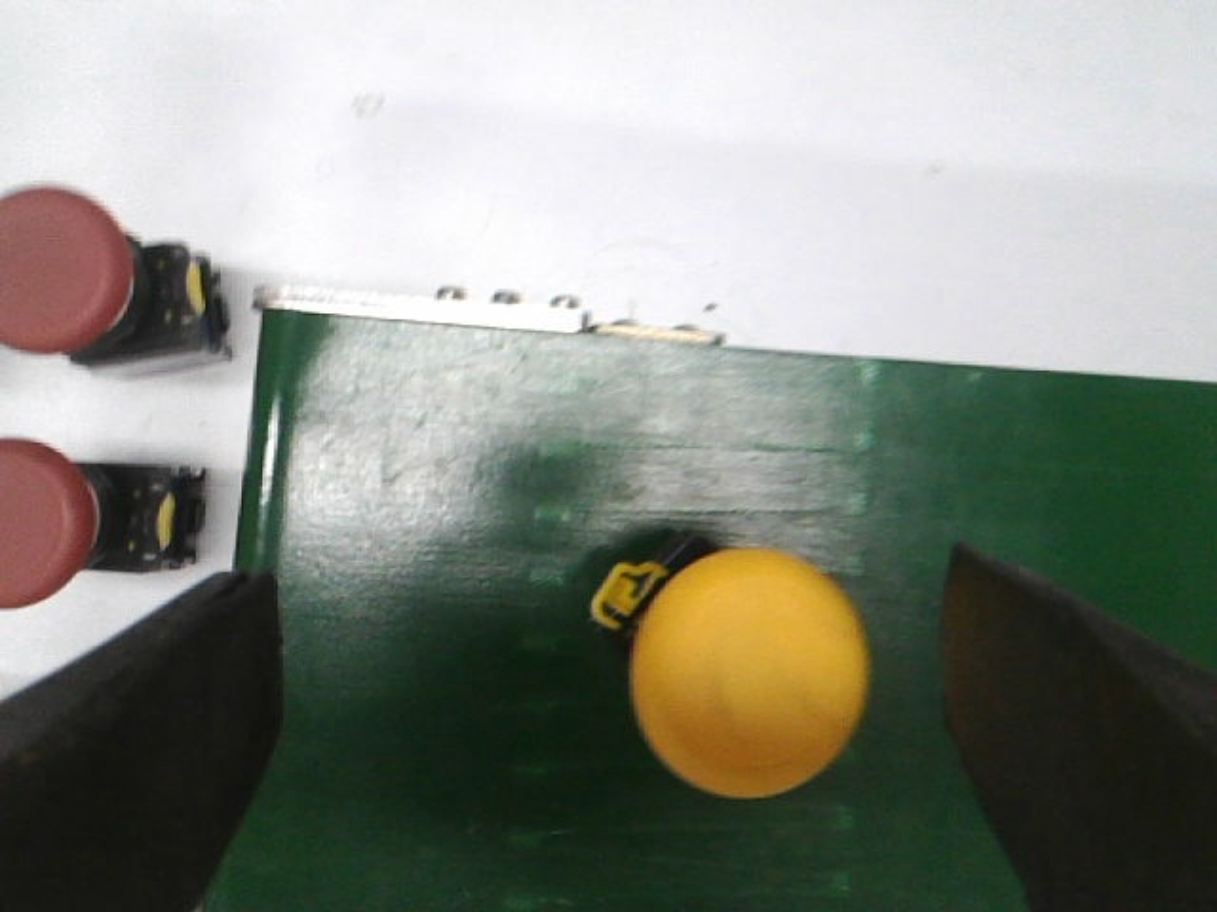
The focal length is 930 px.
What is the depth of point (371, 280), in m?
0.29
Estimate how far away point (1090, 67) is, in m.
0.31
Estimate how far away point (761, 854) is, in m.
0.22
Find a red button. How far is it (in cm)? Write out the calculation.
Location: (65, 255)
Endpoints: (66, 190), (66, 352)
Apparent size = 352 − 190 = 162 px
True size ≈ 3.6 cm
Distance from the camera = focal length × true size ÷ apparent size = 930 × 3.6 ÷ 162 = 20.7 cm
